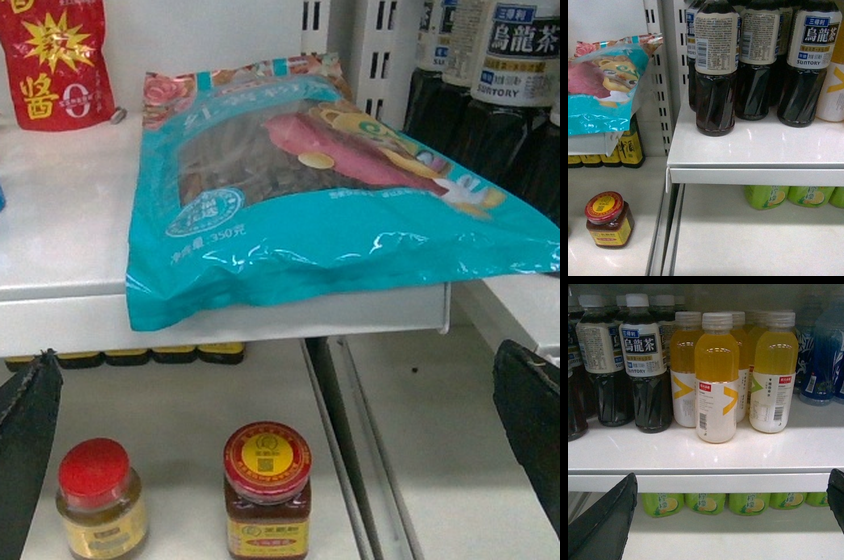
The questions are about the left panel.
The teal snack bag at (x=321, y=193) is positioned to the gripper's right.
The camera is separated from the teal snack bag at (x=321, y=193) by 261 millimeters.
